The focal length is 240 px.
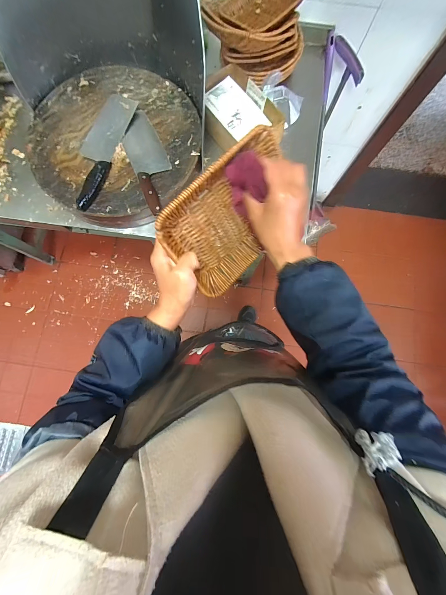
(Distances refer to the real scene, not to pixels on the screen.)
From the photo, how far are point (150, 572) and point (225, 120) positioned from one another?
77.5 centimetres

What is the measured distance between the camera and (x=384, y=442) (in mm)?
191

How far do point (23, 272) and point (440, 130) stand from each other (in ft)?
9.272

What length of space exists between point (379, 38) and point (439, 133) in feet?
4.503

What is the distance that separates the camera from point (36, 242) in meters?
1.357

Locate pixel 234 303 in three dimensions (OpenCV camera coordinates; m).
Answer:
(0.067, 0.034, 1.409)

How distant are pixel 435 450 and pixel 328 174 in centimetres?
131.5

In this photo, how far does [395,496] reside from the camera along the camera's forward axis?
0.557 ft

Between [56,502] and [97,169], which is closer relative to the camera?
[56,502]

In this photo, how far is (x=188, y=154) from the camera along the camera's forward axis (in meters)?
0.612

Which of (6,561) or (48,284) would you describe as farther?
(48,284)

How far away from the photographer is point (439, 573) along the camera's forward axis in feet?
0.460

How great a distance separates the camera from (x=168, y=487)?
0.147 m

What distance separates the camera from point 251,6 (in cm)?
61.8

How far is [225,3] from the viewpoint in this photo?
0.607 metres

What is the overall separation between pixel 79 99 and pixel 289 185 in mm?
691

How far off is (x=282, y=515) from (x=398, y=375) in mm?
211

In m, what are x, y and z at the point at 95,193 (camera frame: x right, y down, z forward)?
(-0.307, -0.248, 0.585)

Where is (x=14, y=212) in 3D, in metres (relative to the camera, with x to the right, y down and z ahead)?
(-0.570, -0.232, 0.666)

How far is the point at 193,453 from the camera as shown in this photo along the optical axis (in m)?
0.169

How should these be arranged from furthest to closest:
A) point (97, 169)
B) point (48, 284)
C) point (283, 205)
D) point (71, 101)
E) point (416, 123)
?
1. point (416, 123)
2. point (48, 284)
3. point (71, 101)
4. point (97, 169)
5. point (283, 205)

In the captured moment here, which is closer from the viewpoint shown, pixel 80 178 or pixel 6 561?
pixel 6 561

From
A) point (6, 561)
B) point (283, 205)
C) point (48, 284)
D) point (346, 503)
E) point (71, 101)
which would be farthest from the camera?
point (48, 284)
